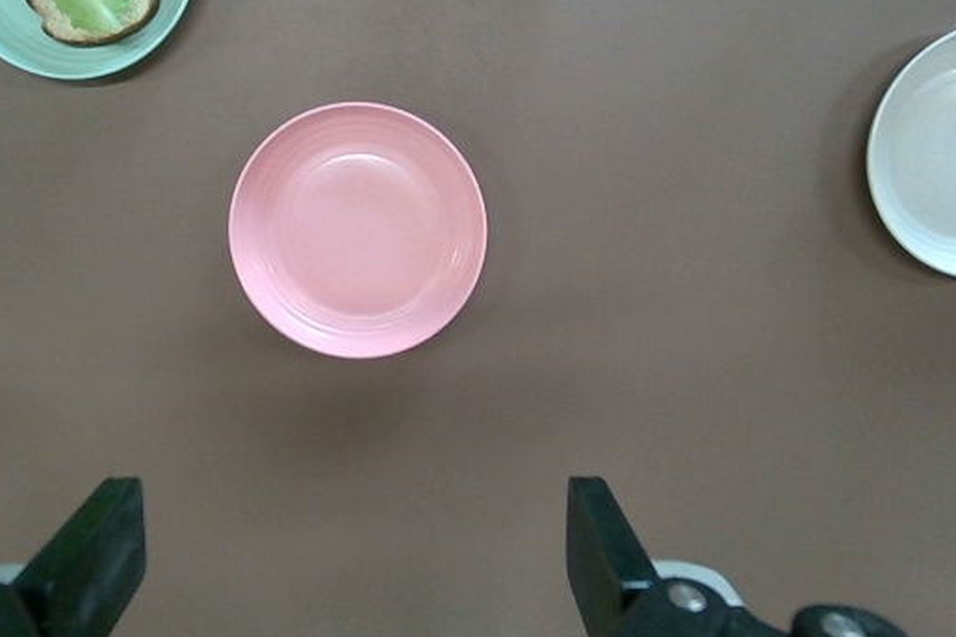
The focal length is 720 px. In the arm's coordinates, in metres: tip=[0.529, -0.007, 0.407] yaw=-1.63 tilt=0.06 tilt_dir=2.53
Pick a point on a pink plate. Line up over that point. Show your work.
Pink plate: at (357, 231)
Spot straight below the gripper: (406, 229)
Offset right in the picture ≈ -0.039 m
Offset up in the picture ≈ 0.000 m
Picture right, in the arm's axes = (cos(yaw), sin(yaw)) = (cos(-1.63), sin(-1.63)) = (-0.059, -0.998)
Picture up, in the arm's axes = (-sin(yaw), cos(yaw)) = (0.998, -0.059)
Move = offset right * picture right + offset up * picture up = -0.039 * (-0.059, -0.998) + 0.000 * (0.998, -0.059) = (0.002, 0.039) m
New position = tip + move = (0.529, -0.007) + (0.002, 0.039) = (0.531, 0.032) m
Length of the move = sqrt(0.002^2 + 0.039^2) = 0.039 m
Lined up to begin with (within 0.02 m)? 0.039 >= 0.02, so no
